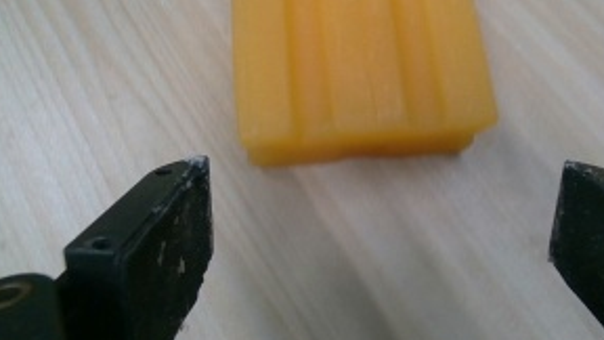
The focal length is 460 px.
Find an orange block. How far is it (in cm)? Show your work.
Location: (363, 80)
Edge pixels: (233, 32), (475, 14)
Apparent size = sqrt((475 - 233)^2 + (32 - 14)^2) = 243 px
Real size: about 7.0 cm
Depth = focal length * real size / apparent size = 460 * 7.0 / 243 = 13.3 cm
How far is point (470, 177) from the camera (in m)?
0.15
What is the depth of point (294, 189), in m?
0.15
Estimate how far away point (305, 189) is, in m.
0.15
